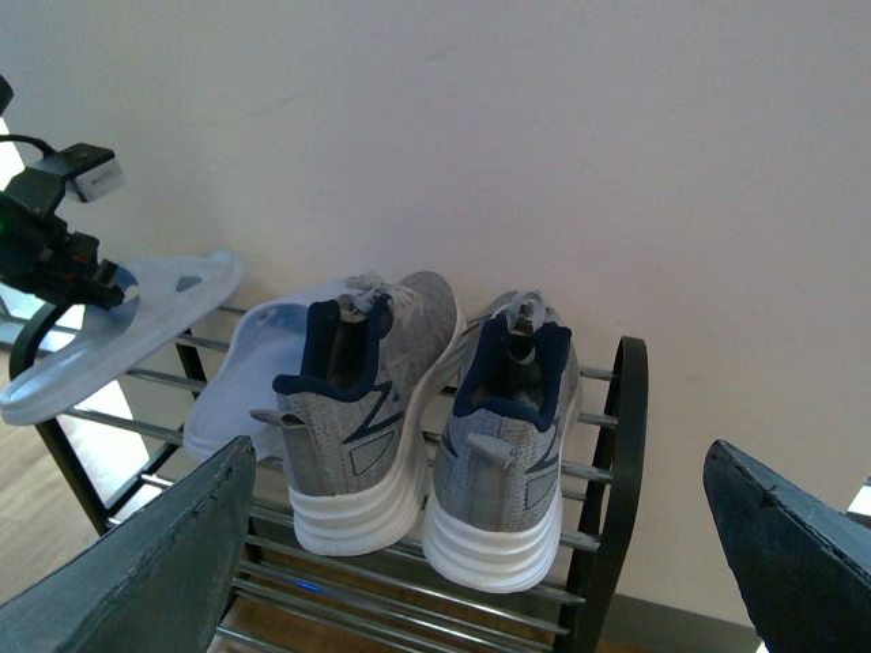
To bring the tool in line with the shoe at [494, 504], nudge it right.
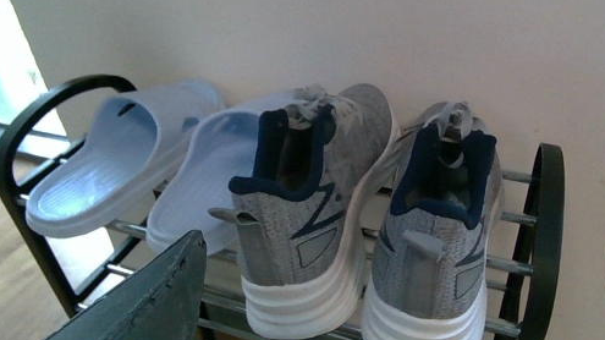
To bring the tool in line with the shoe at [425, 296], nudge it right.
